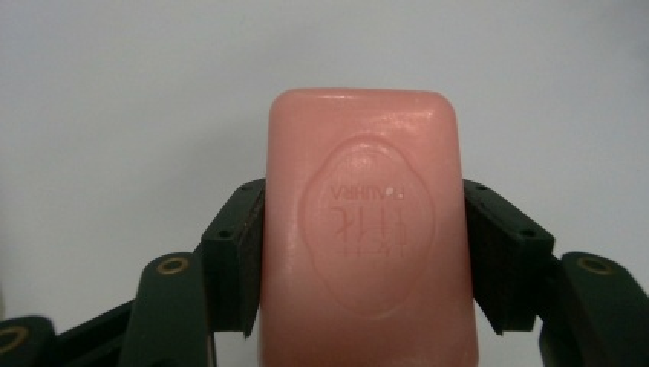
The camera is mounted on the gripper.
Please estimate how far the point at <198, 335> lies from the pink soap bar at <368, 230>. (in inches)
1.7 in
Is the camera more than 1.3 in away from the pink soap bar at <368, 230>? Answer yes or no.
yes
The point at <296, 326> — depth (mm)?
74 mm
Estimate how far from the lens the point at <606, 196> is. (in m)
0.188 m
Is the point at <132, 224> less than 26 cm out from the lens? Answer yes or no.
yes
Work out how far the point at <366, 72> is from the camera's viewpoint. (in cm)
20.5 cm
